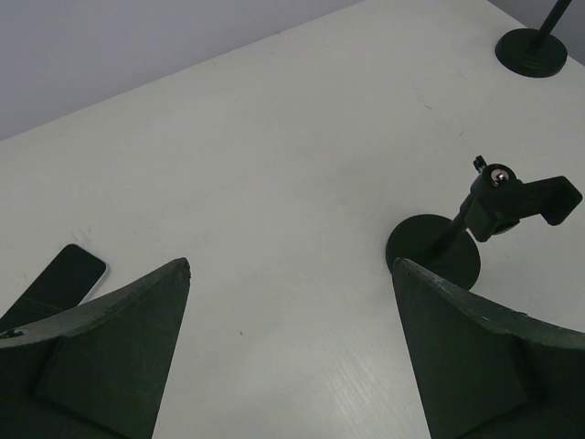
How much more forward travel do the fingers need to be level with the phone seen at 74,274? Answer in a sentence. The fingertips would draw level with the phone seen at 74,274 after a forward move of 14.3 centimeters.
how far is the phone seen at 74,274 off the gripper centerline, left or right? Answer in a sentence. The lateral shift required before the jaws line up with the phone seen at 74,274 is 26.4 centimeters left.
